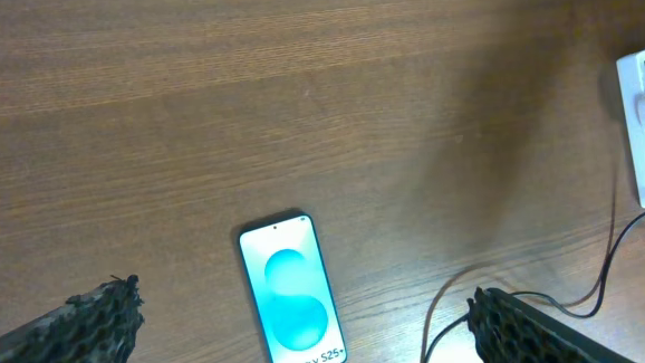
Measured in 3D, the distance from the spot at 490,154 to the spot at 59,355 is 44.5 cm.
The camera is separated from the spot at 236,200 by 34.8 cm.
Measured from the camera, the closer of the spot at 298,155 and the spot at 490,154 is the spot at 298,155.
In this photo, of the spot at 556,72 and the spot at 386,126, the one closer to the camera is the spot at 386,126.
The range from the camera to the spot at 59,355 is 6.6 cm.
